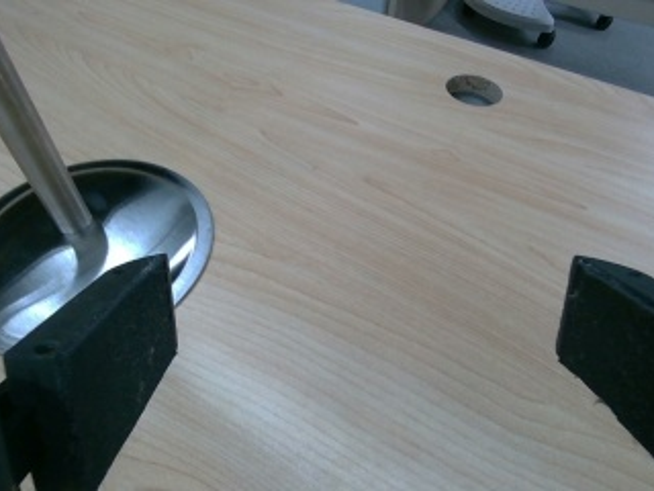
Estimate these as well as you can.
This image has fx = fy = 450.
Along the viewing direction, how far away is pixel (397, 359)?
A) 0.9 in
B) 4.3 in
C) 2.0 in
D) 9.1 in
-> D
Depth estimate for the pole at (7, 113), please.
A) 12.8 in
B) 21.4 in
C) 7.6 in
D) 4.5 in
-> C
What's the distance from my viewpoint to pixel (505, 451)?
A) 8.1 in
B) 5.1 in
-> A
